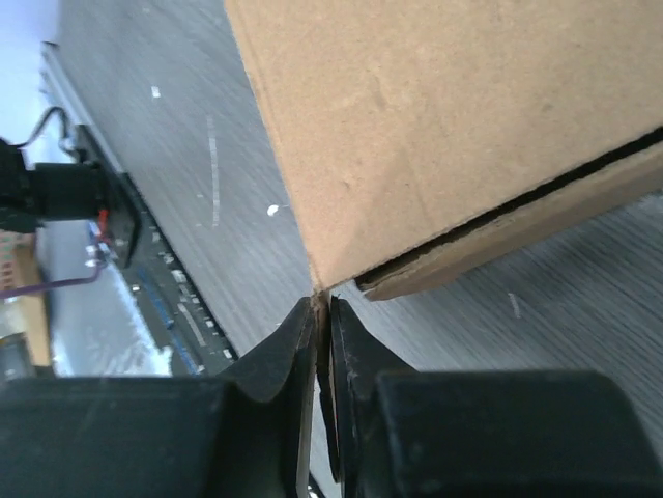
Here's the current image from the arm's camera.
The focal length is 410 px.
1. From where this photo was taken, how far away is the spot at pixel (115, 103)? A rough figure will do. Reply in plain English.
The distance between the lens and the spot at pixel (115, 103) is 17 inches.
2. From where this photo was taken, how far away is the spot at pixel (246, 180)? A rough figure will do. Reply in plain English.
The distance between the lens and the spot at pixel (246, 180) is 11 inches.
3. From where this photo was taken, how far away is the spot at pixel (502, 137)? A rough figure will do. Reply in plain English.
The distance between the lens and the spot at pixel (502, 137) is 3 inches.
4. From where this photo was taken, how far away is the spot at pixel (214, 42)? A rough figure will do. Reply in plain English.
The distance between the lens and the spot at pixel (214, 42) is 11 inches.
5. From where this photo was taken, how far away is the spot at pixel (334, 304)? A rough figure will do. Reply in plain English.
The distance between the lens and the spot at pixel (334, 304) is 5 inches.
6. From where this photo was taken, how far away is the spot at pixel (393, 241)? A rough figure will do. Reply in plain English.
The distance between the lens and the spot at pixel (393, 241) is 4 inches.
